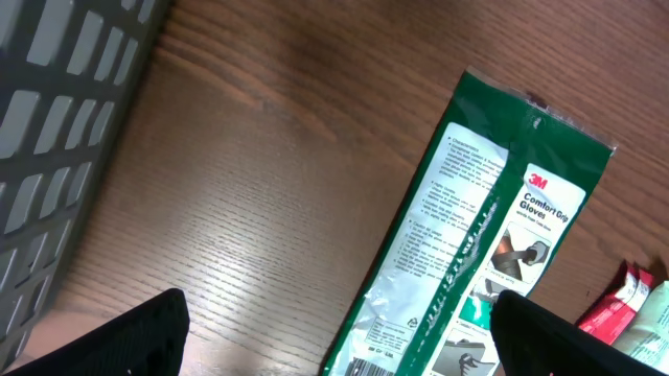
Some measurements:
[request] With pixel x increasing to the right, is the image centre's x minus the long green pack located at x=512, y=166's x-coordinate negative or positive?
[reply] negative
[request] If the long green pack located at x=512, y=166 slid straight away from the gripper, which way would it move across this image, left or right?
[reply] right
